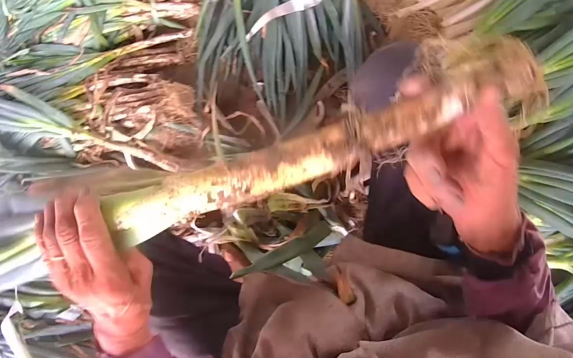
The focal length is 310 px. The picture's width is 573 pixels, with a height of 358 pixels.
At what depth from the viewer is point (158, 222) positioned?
0.20m

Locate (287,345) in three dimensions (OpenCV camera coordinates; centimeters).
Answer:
(0.7, 19.0, 31.8)

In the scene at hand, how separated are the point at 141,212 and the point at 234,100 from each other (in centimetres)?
66.7

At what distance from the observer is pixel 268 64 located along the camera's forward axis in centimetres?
81.0

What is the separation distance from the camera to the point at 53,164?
0.72m

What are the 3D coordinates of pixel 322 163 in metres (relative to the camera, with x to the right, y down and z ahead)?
(0.021, -0.009, 0.183)

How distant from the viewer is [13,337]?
0.52m

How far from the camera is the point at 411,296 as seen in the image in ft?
1.03

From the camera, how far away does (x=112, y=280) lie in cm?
18.7

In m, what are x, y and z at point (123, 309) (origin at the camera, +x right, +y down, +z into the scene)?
(-0.125, 0.105, 0.203)

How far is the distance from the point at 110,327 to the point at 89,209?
0.12 metres

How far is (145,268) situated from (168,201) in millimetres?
81

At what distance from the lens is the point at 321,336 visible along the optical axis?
0.31 metres

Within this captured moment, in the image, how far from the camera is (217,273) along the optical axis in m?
0.49

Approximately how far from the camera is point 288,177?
186 mm

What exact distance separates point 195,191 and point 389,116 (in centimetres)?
12.8

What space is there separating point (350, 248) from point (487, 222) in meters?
0.26

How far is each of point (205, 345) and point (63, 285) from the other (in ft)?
0.80
